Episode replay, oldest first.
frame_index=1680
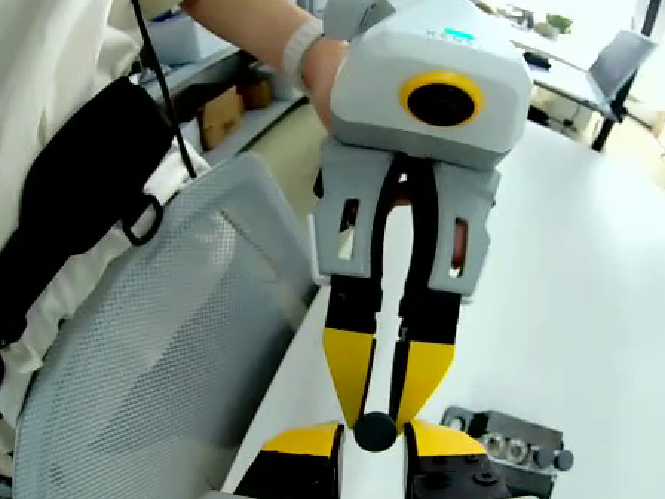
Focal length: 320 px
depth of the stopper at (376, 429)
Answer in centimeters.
approx. 11.4cm

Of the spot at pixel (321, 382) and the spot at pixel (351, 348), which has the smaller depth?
the spot at pixel (351, 348)

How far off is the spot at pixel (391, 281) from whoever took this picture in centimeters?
approx. 34.6cm

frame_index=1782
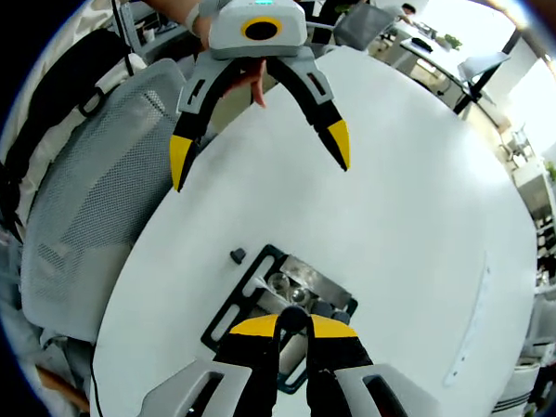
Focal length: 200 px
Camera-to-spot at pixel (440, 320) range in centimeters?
approx. 20.0cm

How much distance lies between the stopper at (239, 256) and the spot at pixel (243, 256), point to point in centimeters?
approx. 1.0cm

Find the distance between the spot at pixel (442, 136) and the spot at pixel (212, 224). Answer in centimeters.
approx. 54.7cm

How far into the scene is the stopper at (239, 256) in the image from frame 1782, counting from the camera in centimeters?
approx. 22.0cm

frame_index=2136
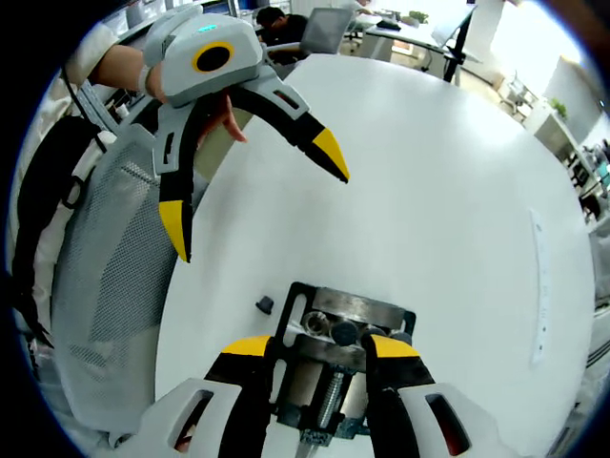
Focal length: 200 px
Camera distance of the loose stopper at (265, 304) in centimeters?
approx. 19.4cm

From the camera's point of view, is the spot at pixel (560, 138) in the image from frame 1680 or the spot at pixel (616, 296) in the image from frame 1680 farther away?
the spot at pixel (560, 138) in the image from frame 1680

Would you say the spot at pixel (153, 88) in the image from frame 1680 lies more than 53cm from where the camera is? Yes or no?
yes

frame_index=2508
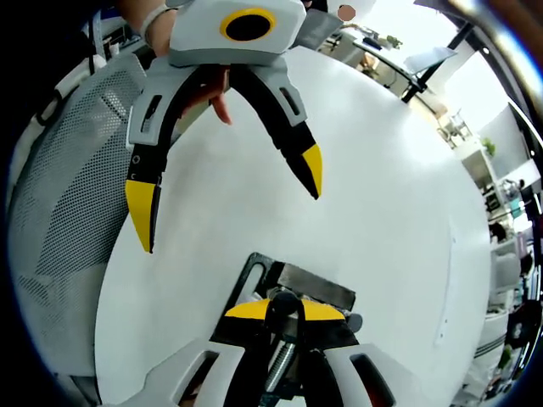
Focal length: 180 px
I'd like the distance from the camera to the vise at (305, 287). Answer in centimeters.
approx. 14.9cm

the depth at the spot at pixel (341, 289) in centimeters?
approx. 15.7cm

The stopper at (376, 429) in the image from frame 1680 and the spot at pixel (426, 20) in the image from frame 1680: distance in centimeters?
approx. 15.3cm

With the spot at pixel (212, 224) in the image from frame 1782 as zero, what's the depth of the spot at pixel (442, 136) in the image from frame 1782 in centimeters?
approx. 10.0cm

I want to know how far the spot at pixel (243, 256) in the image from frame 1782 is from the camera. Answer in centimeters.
approx. 22.9cm

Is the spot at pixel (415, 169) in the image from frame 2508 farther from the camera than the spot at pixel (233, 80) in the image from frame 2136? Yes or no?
yes

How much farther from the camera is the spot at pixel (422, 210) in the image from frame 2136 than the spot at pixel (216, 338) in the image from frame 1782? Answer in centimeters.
4.1cm

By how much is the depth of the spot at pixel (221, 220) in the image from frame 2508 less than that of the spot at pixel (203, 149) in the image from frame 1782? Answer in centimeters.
9.2cm

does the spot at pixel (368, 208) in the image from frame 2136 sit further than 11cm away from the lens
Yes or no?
yes

